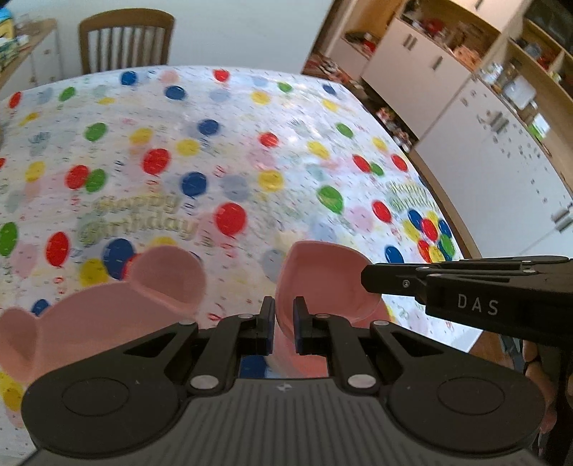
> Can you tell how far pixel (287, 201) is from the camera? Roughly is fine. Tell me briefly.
389 mm.
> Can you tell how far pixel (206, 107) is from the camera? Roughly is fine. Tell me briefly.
445 mm.
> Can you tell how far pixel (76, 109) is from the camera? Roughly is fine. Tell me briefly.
348 mm.
